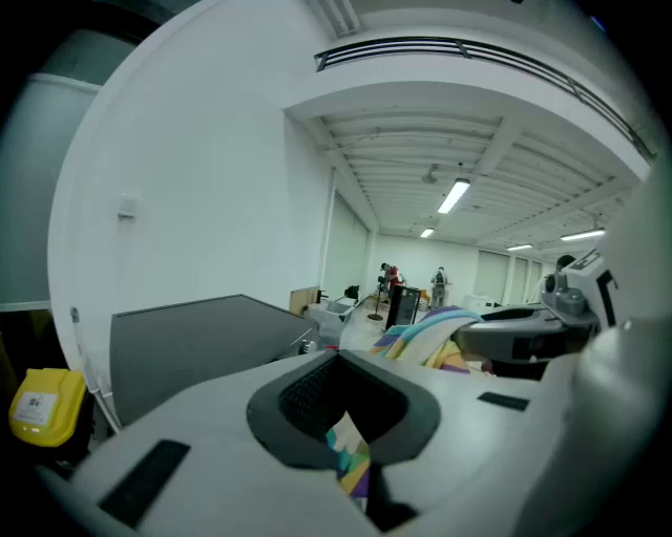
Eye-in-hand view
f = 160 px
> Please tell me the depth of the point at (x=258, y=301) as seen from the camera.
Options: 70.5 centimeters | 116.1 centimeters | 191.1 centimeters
70.5 centimeters
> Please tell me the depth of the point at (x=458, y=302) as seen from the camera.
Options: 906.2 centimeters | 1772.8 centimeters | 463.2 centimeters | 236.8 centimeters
463.2 centimeters
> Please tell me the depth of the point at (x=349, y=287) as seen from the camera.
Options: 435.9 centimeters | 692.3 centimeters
435.9 centimeters
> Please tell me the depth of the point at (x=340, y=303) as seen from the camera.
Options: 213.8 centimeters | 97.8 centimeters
213.8 centimeters
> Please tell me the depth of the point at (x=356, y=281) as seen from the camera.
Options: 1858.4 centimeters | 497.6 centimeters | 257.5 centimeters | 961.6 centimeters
497.6 centimeters
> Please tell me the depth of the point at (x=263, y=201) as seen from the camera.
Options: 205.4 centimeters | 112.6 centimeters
112.6 centimeters
